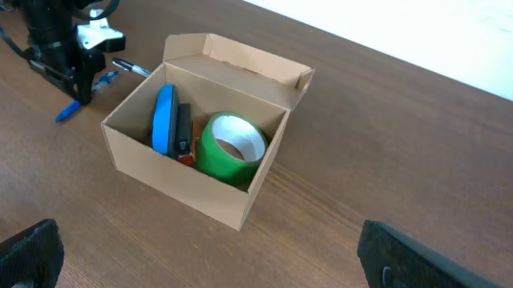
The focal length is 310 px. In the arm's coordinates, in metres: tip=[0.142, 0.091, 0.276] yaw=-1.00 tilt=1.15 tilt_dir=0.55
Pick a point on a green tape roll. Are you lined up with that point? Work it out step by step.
Green tape roll: at (230, 128)
Going straight down, the gripper lands: below the picture
Offset right in the picture ~ 0.032 m
Offset up in the picture ~ 0.246 m
Picture right, in the arm's axes = (cos(yaw), sin(yaw)) = (cos(-1.00), sin(-1.00)) = (0.540, -0.841)
Picture up, in the arm's axes = (-sin(yaw), cos(yaw)) = (0.841, 0.540)
Move = offset right * picture right + offset up * picture up = 0.032 * (0.540, -0.841) + 0.246 * (0.841, 0.540) = (0.224, 0.106) m
Target = tip + move = (0.142, 0.091) + (0.224, 0.106) = (0.366, 0.197) m
Length of the move = sqrt(0.224**2 + 0.106**2) = 0.248 m
Lined up (within 0.02 m)? 0.248 >= 0.02, so no
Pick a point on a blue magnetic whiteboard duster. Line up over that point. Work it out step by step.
Blue magnetic whiteboard duster: at (165, 111)
Going straight down, the gripper lands: below the picture
Offset right in the picture ~ -0.056 m
Offset up in the picture ~ 0.244 m
Picture right, in the arm's axes = (cos(yaw), sin(yaw)) = (cos(-1.00), sin(-1.00)) = (0.540, -0.841)
Picture up, in the arm's axes = (-sin(yaw), cos(yaw)) = (0.841, 0.540)
Move = offset right * picture right + offset up * picture up = -0.056 * (0.540, -0.841) + 0.244 * (0.841, 0.540) = (0.175, 0.179) m
Target = tip + move = (0.142, 0.091) + (0.175, 0.179) = (0.317, 0.270) m
Length of the move = sqrt(0.175**2 + 0.179**2) = 0.250 m
Lined up already (within 0.02 m)? 0.250 >= 0.02, so no
